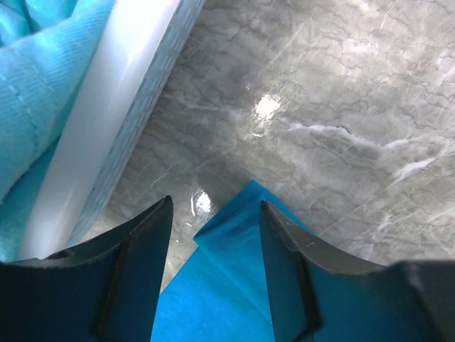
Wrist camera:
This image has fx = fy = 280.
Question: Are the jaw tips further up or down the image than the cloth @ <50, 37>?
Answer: Down

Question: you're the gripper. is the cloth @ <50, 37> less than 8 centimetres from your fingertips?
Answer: No

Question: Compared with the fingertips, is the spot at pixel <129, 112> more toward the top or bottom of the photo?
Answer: Top

